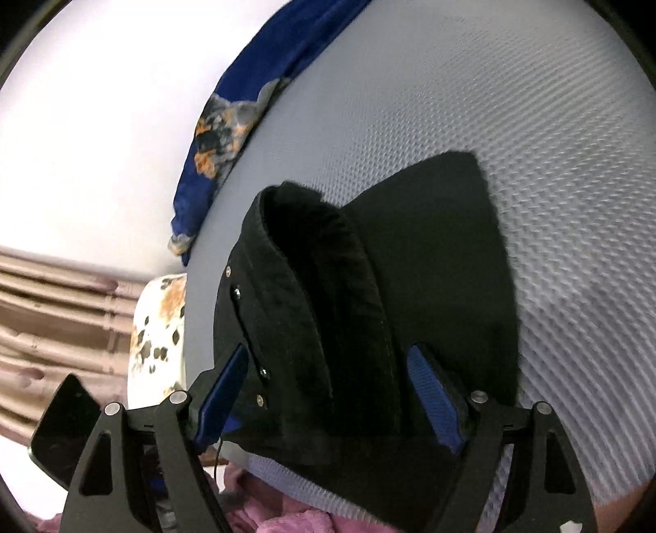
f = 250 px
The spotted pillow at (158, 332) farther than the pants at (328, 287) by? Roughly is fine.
Something like 59 centimeters.
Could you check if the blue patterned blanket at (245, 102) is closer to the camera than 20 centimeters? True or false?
false
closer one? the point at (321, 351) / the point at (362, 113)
That's the point at (321, 351).
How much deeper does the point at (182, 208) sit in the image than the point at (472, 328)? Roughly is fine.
About 49 centimeters.
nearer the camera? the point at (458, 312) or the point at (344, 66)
The point at (458, 312) is closer to the camera.
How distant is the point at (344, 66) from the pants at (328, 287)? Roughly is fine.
Roughly 27 centimeters in a straight line.
